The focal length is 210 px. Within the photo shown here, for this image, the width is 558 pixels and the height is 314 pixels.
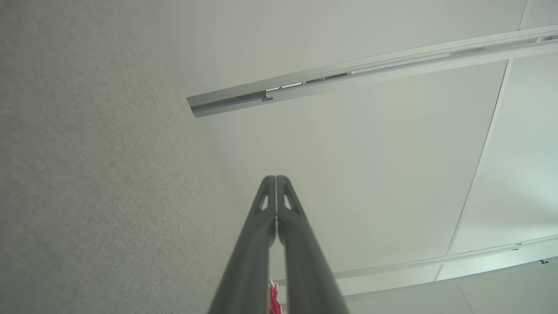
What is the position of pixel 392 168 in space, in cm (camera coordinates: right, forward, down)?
(41.3, 76.9, 0.4)

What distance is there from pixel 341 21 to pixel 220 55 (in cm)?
33.3

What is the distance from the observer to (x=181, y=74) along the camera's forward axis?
60.4cm

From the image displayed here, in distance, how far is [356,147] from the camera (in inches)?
28.48

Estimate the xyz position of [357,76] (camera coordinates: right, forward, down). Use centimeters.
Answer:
(22.5, 60.9, -26.2)

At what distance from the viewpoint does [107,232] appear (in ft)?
0.507

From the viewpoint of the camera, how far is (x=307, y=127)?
2.289ft

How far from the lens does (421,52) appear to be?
559mm

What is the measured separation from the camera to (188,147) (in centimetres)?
31.1

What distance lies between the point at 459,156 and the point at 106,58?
3.236 ft

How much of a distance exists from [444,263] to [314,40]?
48.43 inches

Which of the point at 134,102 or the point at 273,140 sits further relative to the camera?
the point at 273,140

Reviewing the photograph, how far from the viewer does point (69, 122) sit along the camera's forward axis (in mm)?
139

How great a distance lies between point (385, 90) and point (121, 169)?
2.216 ft

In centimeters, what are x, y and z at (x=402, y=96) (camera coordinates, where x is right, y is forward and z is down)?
(37.0, 63.4, -21.4)

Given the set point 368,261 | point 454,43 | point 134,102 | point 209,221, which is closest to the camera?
point 134,102

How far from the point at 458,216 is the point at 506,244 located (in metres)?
0.398

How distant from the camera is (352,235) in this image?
3.122ft

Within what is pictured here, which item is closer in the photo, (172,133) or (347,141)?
(172,133)

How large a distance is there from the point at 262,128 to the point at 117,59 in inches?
20.46

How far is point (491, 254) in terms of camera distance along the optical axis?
3.388 ft

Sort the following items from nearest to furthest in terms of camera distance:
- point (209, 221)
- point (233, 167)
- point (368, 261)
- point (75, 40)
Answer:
point (75, 40) < point (209, 221) < point (233, 167) < point (368, 261)

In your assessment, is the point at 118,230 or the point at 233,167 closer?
the point at 118,230
